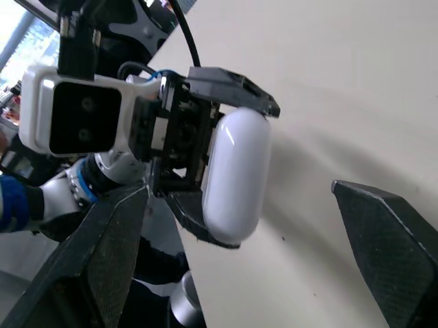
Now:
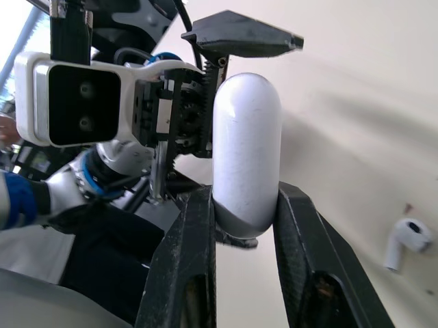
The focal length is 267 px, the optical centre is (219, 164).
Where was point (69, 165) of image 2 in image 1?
[65, 172]
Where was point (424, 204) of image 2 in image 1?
hidden
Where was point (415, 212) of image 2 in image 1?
hidden
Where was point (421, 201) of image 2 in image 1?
hidden
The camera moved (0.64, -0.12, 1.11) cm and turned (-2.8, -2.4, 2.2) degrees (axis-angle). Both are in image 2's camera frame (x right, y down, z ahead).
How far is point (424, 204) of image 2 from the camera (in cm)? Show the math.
Same point in image 1: hidden, so can't triangulate
Estimated depth ≈ 14.4 cm
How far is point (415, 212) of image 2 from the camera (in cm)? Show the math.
Same point in image 1: hidden, so can't triangulate
Estimated depth ≈ 14.6 cm
